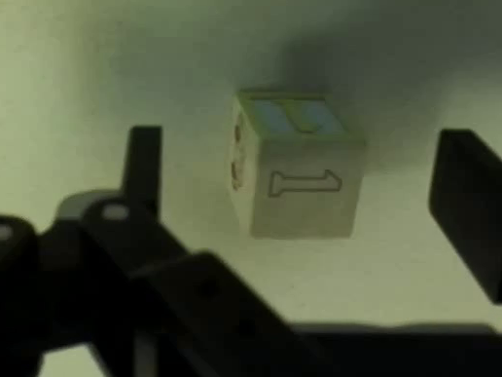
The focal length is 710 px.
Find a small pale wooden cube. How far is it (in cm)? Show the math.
Position in the image: (298, 148)
Endpoints: (293, 238), (300, 94)
Apparent size = sqrt((300 - 293)^2 + (238 - 94)^2) = 144 px
Physical size: about 3.9 cm
Distance from the camera = focal length * physical size / apparent size = 710 * 3.9 / 144 = 19.2 cm
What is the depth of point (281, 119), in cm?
18.7
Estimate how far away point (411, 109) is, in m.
0.21
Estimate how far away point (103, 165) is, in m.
0.21
